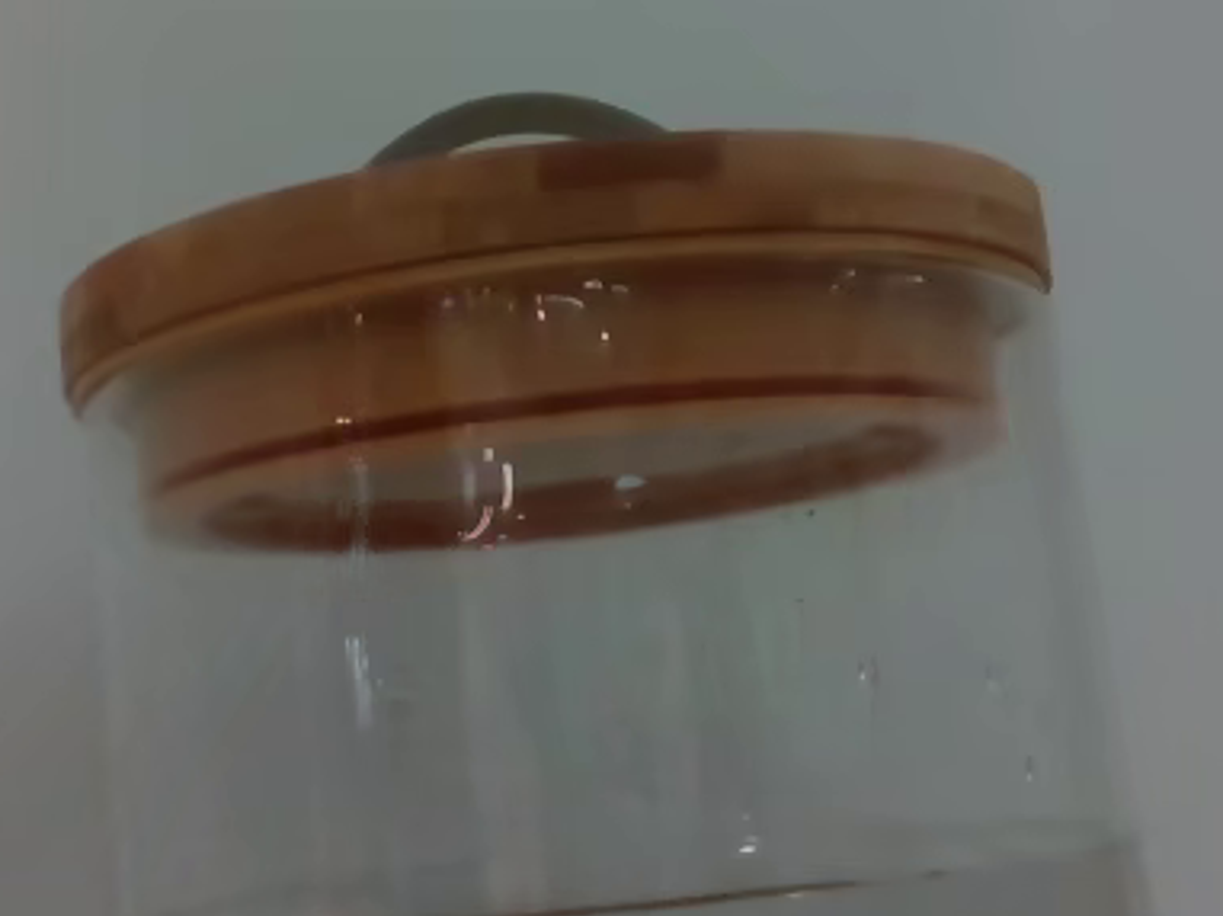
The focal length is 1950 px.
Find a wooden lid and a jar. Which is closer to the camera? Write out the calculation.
Wooden lid: at (478, 216), depth: about 23.2 cm
Jar: at (600, 648), depth: about 27.1 cm
Depths: 23.2 < 27.1
Answer: wooden lid
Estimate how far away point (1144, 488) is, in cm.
50.2
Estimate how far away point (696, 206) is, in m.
0.233
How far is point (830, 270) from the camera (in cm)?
24.1
